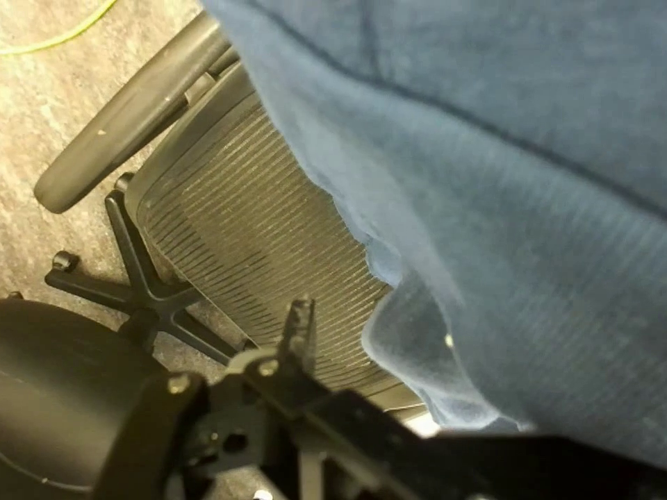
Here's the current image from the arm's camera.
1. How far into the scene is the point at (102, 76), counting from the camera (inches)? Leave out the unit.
43.7
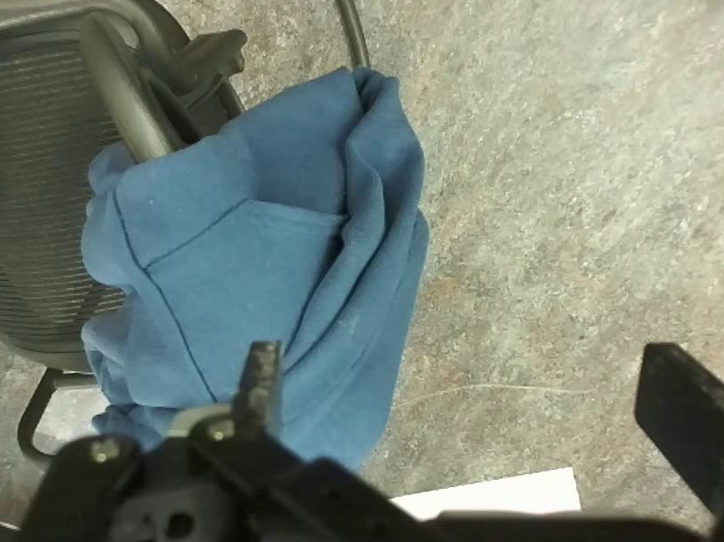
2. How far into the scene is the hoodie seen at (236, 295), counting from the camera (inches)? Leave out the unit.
13.4
